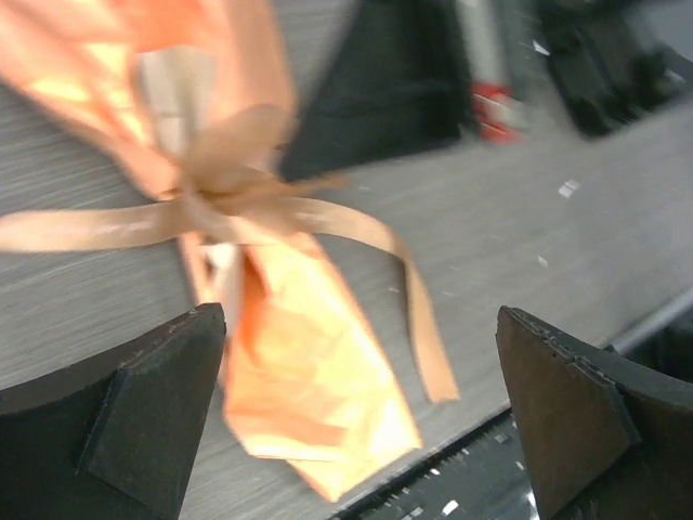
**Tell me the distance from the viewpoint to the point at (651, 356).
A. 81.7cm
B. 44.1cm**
B

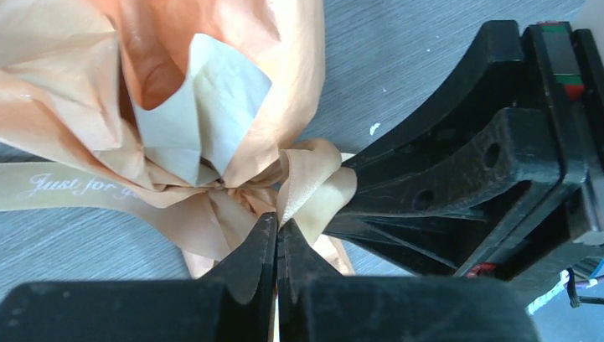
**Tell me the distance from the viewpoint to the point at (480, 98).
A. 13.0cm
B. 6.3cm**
A

